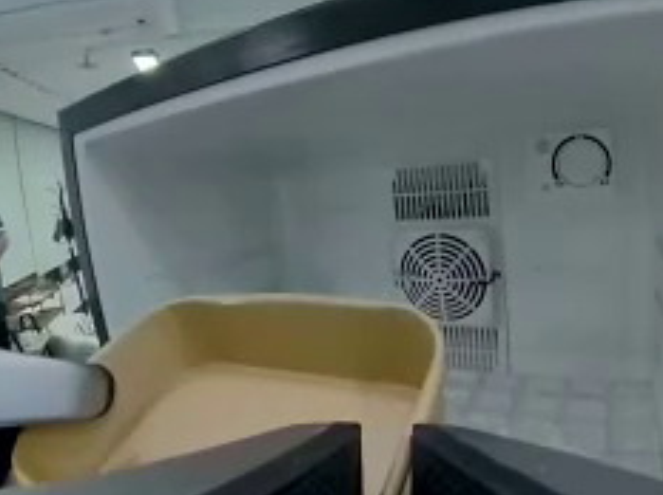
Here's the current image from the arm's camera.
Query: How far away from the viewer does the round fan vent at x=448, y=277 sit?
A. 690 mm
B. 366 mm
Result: B
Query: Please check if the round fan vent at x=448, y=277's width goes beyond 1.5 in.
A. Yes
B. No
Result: A
